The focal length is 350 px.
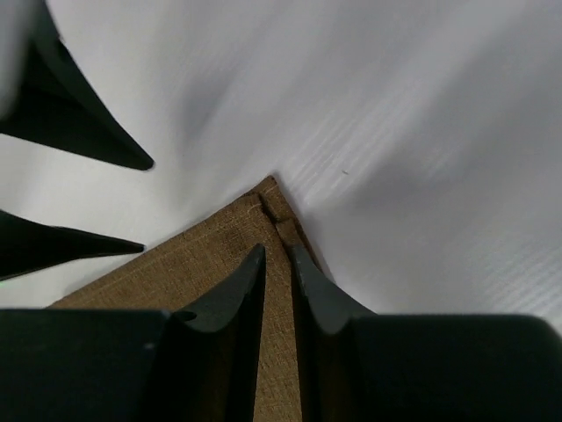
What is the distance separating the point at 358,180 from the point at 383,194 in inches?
0.50

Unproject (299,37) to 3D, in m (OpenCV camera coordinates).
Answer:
(0.008, -0.081, 0.159)

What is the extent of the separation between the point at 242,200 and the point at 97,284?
0.149 m

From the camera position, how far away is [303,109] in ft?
0.535

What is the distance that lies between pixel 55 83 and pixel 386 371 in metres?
0.132

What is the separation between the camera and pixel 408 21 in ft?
0.448

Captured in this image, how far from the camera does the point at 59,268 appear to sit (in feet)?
0.947

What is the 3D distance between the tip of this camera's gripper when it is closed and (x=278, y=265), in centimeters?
2.9

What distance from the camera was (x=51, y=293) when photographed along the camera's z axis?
301mm

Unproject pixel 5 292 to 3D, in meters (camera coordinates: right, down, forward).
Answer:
(-0.280, 0.083, 0.344)

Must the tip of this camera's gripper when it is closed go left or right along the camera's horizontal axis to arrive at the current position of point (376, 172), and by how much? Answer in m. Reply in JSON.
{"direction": "right", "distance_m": 0.044}

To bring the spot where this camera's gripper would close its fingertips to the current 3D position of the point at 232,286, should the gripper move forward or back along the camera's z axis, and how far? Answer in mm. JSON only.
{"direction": "back", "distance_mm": 52}

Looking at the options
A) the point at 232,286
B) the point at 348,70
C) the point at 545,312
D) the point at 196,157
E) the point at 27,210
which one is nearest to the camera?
the point at 232,286

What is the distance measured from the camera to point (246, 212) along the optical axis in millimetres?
181

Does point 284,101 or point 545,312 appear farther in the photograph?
point 284,101

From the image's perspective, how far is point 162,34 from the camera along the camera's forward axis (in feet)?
0.654

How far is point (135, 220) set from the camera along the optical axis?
23.2 cm

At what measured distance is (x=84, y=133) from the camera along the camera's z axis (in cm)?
14.5

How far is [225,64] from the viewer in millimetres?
181

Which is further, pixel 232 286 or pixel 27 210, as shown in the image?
pixel 27 210

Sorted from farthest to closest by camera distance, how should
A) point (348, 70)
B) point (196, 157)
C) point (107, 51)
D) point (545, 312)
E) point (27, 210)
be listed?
point (27, 210), point (107, 51), point (196, 157), point (348, 70), point (545, 312)

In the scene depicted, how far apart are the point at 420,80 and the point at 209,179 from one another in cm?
11.9

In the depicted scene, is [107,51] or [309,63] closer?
[309,63]

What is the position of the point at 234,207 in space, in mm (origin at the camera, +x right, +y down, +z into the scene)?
(-26, -2, 185)

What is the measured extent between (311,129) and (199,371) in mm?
130

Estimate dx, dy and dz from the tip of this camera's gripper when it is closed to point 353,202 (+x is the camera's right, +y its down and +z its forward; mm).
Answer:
(35, -22, 8)

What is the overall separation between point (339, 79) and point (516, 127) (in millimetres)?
72
